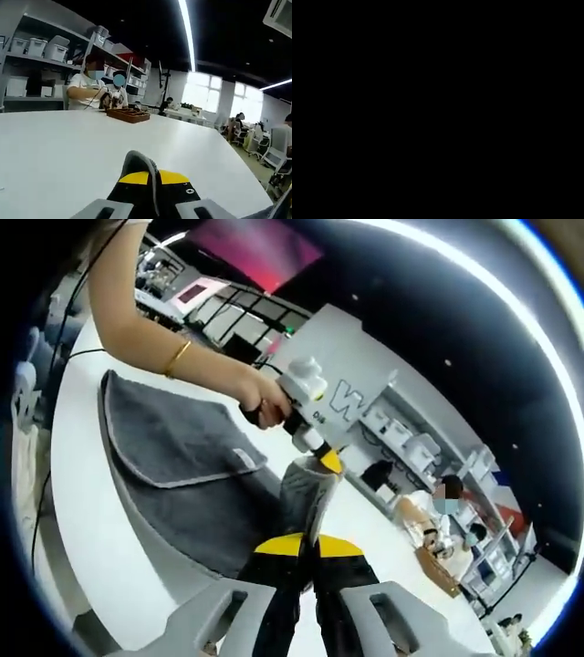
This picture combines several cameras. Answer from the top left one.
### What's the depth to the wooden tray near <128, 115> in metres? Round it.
About 0.9 meters.

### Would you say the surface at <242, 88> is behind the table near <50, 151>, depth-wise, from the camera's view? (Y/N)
Y

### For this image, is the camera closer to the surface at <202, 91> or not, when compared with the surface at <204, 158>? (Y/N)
N

